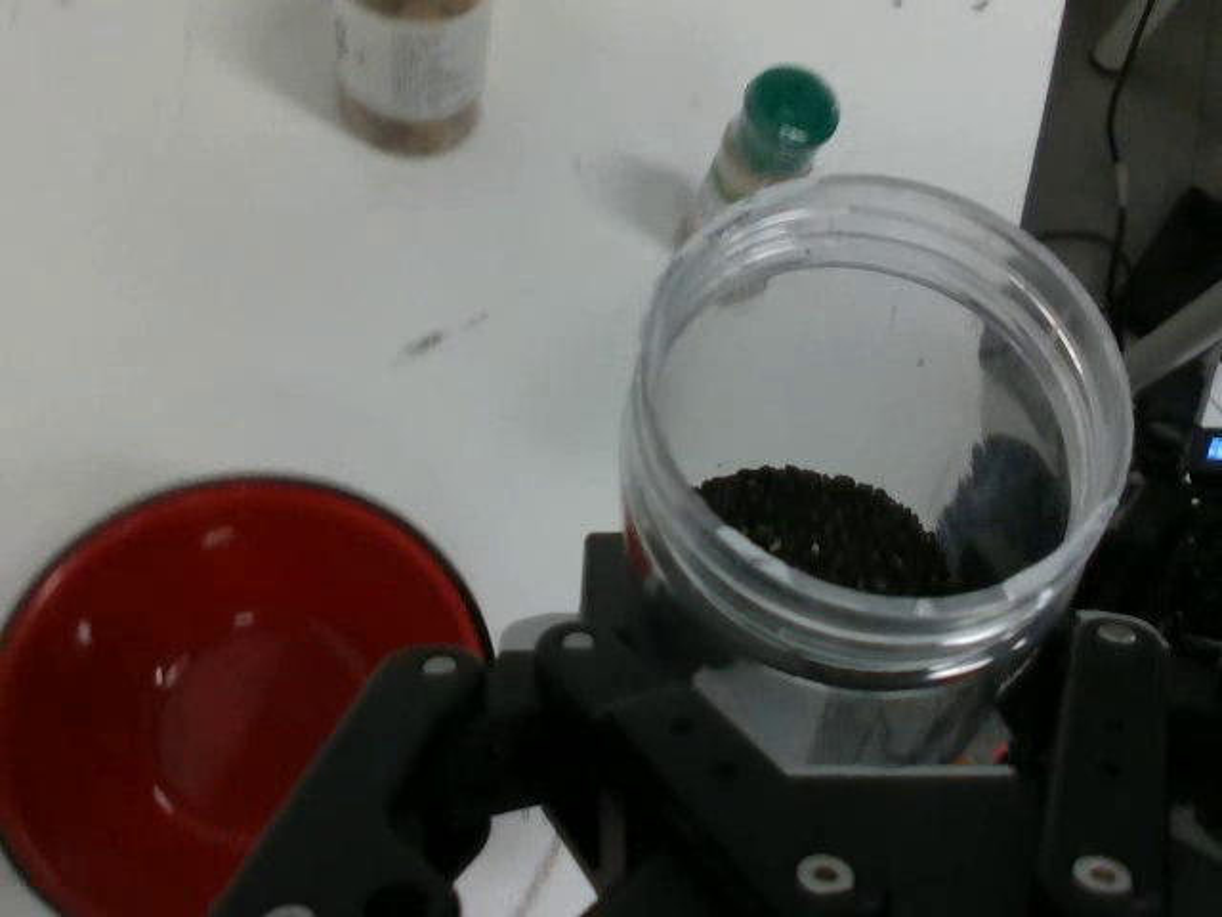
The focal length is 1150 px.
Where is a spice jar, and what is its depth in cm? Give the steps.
Pixel: (405, 73)
Endpoints: (338, 77), (484, 77)
Apparent size = 484 − 338 = 146 px
Physical size ≈ 5.9 cm
Distance = focal length × physical size ÷ apparent size = 1150 × 5.9 ÷ 146 = 46.5 cm
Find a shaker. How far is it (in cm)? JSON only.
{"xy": [774, 130], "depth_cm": 42.9}
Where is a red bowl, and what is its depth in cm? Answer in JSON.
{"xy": [212, 669], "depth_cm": 41.5}
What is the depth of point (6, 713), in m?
0.352
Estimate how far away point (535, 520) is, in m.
0.466
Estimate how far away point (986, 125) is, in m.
0.577
